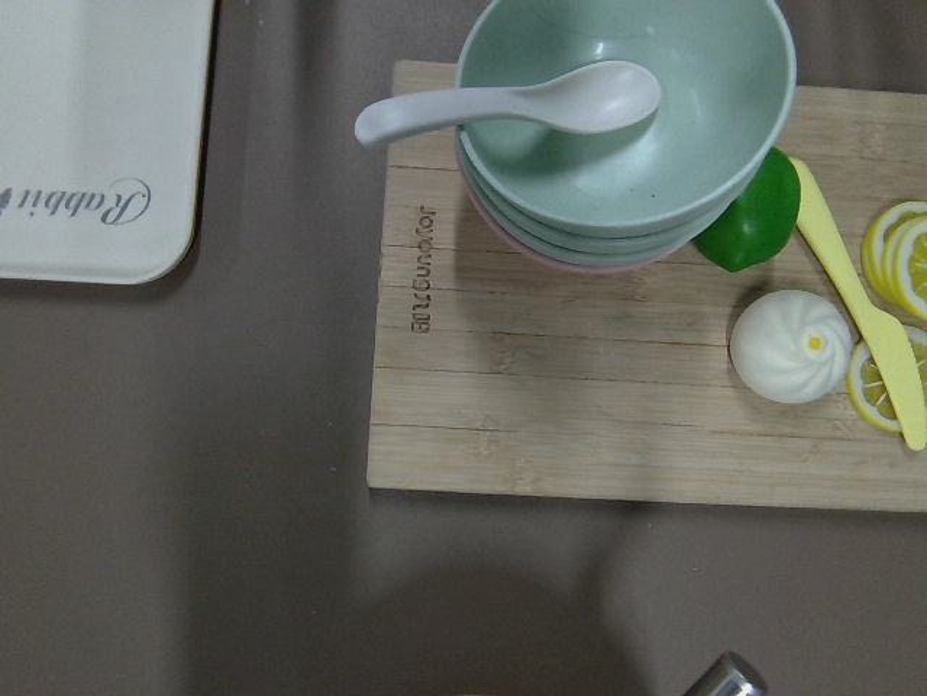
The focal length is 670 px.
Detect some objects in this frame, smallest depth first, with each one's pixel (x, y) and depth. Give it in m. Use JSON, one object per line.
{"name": "light green bowl", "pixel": [669, 238], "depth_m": 0.274}
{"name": "light green bowl", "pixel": [724, 70], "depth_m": 0.291}
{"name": "white spoon", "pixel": [604, 96], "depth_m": 0.312}
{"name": "green pepper", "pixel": [762, 219], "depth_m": 0.326}
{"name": "wooden cutting board", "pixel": [497, 370], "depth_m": 0.361}
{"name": "yellow plastic knife", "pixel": [888, 342], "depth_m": 0.362}
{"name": "lemon slice", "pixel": [865, 387], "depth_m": 0.363}
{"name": "lemon slice", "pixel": [881, 231], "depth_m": 0.368}
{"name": "white tray", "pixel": [102, 109], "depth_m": 0.382}

